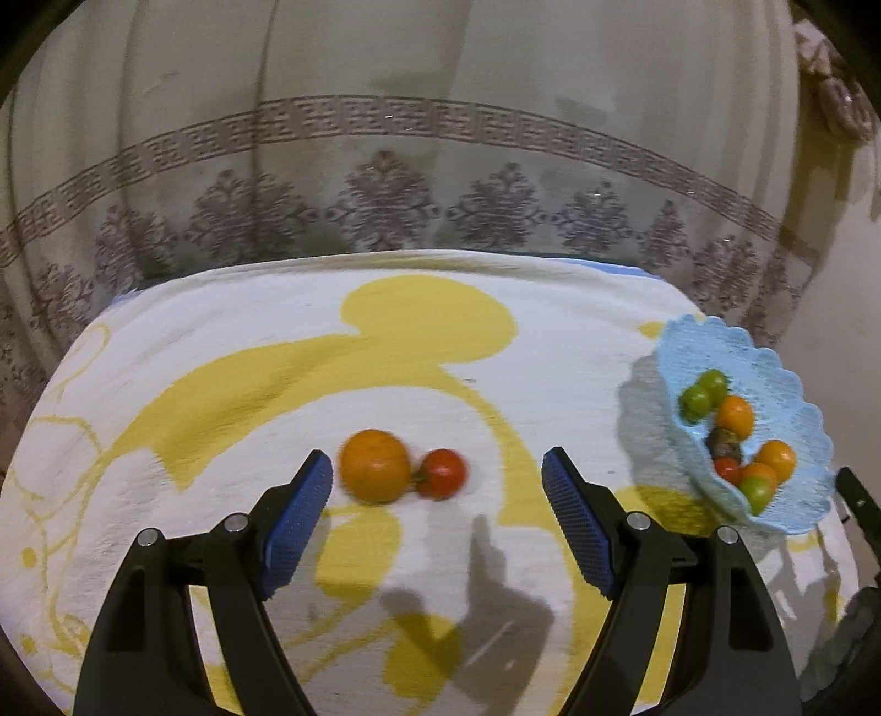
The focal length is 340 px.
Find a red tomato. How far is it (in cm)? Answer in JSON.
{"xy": [441, 473], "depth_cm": 16.7}
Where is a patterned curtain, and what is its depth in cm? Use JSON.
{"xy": [385, 164], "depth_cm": 34.6}
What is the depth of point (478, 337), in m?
0.28
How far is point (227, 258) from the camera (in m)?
0.37
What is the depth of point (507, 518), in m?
0.17
